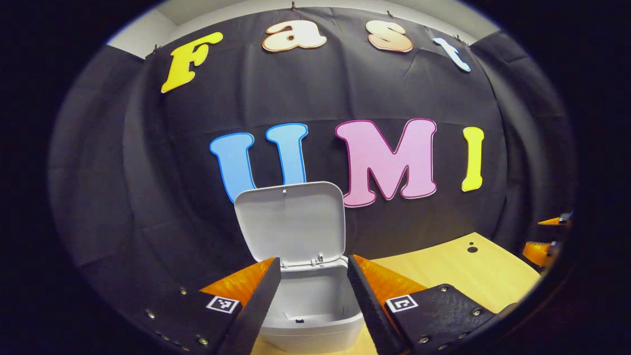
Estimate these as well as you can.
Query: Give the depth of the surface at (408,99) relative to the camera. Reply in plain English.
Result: The surface at (408,99) lies at roughly 19.4 inches from the camera.
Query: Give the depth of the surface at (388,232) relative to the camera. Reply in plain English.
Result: The surface at (388,232) lies at roughly 24.1 inches from the camera.
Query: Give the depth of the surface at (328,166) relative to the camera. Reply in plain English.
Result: The surface at (328,166) lies at roughly 21.9 inches from the camera.
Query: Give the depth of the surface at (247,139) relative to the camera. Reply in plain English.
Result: The surface at (247,139) lies at roughly 20.5 inches from the camera.
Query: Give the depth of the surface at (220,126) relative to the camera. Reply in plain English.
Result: The surface at (220,126) lies at roughly 20.2 inches from the camera.
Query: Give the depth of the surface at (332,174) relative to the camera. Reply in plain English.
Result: The surface at (332,174) lies at roughly 22.1 inches from the camera.
